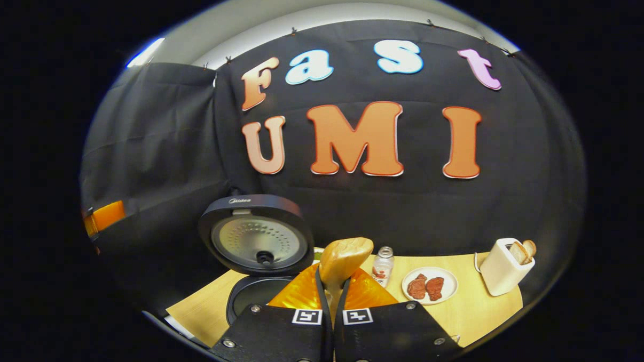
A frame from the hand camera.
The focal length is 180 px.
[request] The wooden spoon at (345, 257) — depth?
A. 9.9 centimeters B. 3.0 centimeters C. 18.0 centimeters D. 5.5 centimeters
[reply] A.
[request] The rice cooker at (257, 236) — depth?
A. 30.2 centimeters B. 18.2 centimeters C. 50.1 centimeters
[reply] A.
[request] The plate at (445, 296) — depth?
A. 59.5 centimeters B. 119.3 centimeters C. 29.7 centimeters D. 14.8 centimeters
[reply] C.
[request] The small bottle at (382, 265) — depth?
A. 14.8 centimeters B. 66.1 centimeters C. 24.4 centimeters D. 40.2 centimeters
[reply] D.
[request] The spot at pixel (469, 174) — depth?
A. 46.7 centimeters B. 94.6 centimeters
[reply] A.
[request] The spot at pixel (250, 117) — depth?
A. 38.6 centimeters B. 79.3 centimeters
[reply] B.
